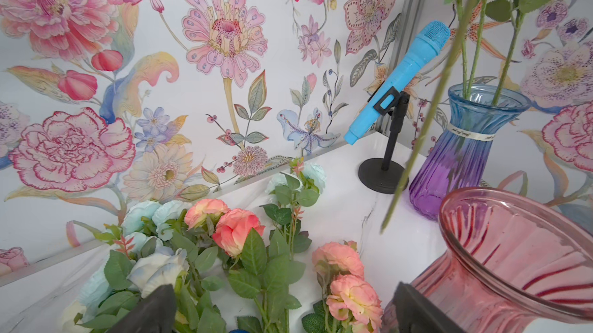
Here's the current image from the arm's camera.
Q: If the end effector travels 9 cm straight along where it's pointed, does it stop short of the ruffled pink flowers seen at column 237, row 230? True or false?
A: True
Q: The ruffled pink flowers seen at column 237, row 230 sits on which side of the fingers, left or right? Answer in a sentence.
A: Relative to the end effector, the ruffled pink flowers seen at column 237, row 230 falls on the left.
